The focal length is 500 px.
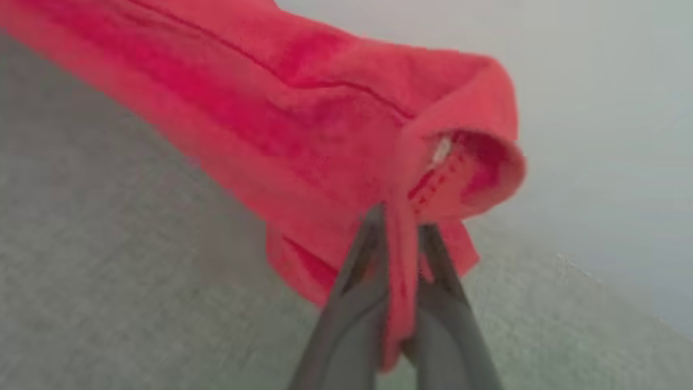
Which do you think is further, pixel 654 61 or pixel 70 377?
pixel 654 61

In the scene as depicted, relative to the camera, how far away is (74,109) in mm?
186

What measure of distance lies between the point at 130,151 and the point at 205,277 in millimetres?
55

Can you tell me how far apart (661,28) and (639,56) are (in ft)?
0.065

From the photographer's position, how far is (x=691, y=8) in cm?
22.0

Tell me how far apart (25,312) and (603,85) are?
0.937 feet

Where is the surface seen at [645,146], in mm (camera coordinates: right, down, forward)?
(184, -28, 291)

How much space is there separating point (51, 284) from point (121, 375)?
33mm

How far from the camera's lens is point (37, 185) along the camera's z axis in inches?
6.54

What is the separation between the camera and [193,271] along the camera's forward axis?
0.165m

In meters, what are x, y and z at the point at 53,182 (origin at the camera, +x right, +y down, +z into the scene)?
(-0.094, -0.004, 0.169)

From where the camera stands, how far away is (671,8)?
0.225 meters

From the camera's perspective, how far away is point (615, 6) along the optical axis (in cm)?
23.9

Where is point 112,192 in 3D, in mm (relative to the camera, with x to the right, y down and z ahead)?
(-77, -1, 172)

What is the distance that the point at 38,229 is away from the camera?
159mm

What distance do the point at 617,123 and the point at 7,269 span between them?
302 mm

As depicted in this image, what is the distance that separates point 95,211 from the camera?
16.7 cm

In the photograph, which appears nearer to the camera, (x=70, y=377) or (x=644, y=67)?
(x=70, y=377)

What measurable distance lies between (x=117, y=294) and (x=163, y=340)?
0.064 ft

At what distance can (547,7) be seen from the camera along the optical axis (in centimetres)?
25.8
